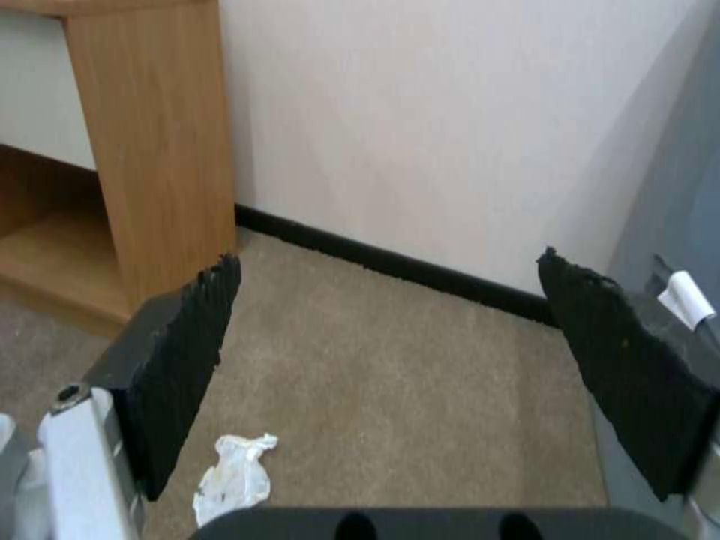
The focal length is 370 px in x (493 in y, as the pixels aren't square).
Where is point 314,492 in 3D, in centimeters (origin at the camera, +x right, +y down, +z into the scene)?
(-6.6, 24.4, 52.9)

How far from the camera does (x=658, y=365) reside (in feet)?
0.260

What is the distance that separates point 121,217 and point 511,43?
678 millimetres

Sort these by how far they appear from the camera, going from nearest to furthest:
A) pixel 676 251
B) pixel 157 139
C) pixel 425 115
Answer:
pixel 676 251, pixel 157 139, pixel 425 115

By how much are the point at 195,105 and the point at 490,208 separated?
599mm

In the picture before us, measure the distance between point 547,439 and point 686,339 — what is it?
0.636 m

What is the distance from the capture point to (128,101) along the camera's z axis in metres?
0.529

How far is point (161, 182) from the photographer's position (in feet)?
2.029

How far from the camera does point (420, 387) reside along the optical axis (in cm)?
67.7

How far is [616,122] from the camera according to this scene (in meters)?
0.626

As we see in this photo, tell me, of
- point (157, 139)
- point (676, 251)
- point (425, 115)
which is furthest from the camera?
point (425, 115)

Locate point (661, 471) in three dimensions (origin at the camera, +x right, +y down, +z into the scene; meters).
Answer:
(0.066, 0.033, 0.079)

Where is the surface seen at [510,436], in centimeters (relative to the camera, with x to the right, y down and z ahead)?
(26.0, 21.5, 62.3)

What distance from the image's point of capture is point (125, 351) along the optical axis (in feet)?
0.267

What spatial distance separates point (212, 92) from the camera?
0.710m

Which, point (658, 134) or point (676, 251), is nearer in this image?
point (676, 251)

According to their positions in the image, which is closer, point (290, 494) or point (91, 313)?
point (290, 494)

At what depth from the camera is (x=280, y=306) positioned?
789 mm

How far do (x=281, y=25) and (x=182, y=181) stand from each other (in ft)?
1.026

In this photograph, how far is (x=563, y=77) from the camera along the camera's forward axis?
62.6cm

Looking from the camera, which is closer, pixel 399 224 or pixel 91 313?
pixel 91 313

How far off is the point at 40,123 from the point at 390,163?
1.928 feet

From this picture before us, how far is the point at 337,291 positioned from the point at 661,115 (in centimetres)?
64.9
